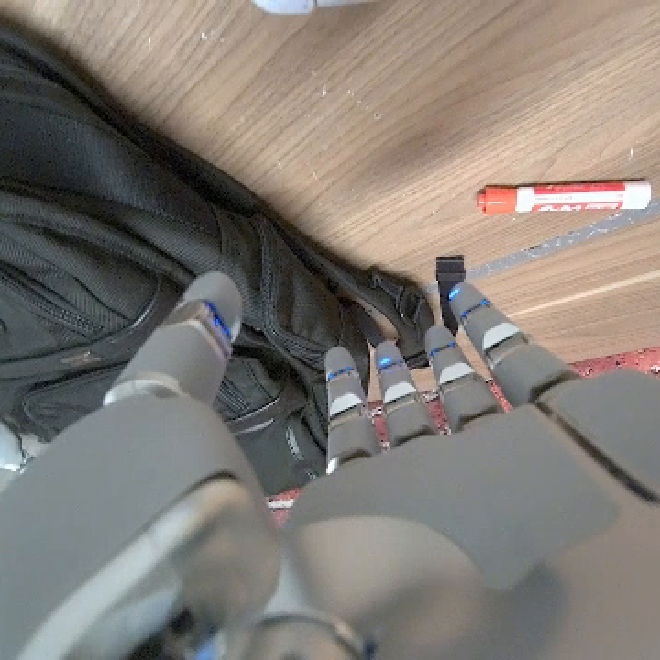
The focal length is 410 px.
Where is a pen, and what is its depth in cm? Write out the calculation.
Pixel: (561, 195)
Opposite edges: (475, 200), (651, 194)
Size in pixels = sqrt((651 - 475)^2 + (200 - 194)^2) = 176 px
Real size: about 12.5 cm
Distance = focal length * real size / size in pixels = 410 * 12.5 / 176 = 29.1 cm
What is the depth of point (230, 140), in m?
0.295
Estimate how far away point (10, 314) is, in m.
0.246
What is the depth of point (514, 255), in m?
0.387
